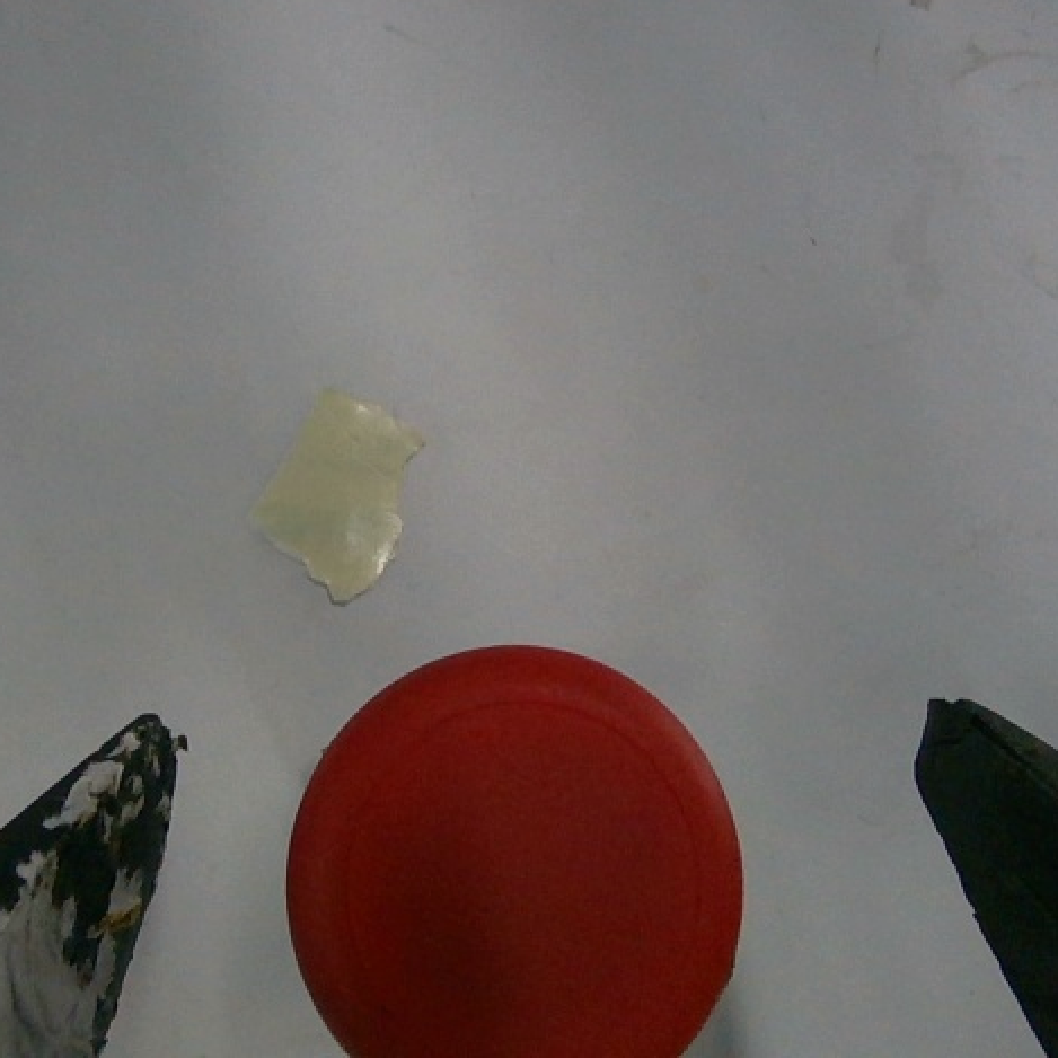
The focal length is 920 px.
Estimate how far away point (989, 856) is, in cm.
9.3
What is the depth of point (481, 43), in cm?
17.7
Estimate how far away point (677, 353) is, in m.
0.164
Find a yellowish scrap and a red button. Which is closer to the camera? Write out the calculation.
Yellowish scrap: at (339, 495), depth ≈ 15.1 cm
Red button: at (515, 858), depth ≈ 7.3 cm
Comparison: 7.3 < 15.1
Answer: red button
